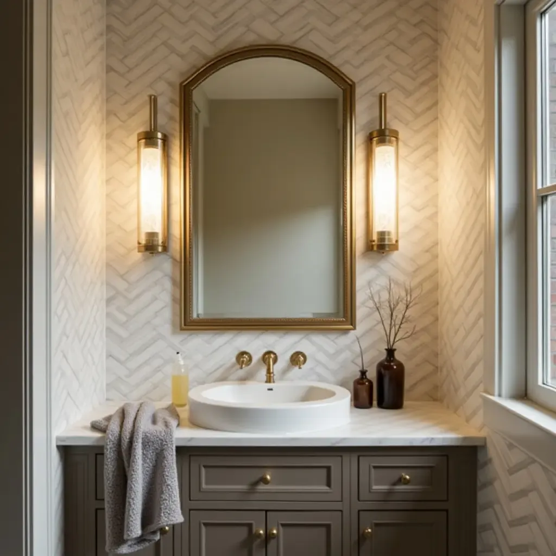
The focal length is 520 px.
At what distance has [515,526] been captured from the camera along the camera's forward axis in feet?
4.69

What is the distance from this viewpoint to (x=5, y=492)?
1.47 meters

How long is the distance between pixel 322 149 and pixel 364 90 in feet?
0.96

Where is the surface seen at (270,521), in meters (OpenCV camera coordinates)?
(-0.02, 0.77, 1.65)

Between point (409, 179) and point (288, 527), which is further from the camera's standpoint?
point (409, 179)

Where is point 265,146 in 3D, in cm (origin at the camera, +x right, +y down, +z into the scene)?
(-5, -52, 208)

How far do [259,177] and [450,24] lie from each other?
0.92 m

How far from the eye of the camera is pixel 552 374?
4.73 feet

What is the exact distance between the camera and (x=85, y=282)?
190 cm

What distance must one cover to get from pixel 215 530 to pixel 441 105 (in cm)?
176

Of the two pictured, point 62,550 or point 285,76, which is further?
point 285,76

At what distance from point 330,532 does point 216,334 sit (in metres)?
0.85

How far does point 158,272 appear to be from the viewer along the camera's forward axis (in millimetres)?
2115

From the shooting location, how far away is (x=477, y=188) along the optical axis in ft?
5.57

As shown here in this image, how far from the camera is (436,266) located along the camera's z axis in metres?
2.11

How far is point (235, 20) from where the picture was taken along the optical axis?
210 cm

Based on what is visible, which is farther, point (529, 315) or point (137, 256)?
point (137, 256)

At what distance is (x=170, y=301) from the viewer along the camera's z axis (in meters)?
2.12

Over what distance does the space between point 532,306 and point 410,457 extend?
59 centimetres

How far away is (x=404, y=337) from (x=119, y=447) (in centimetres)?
115

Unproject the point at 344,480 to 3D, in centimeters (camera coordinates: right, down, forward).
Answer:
(21, 64, 164)
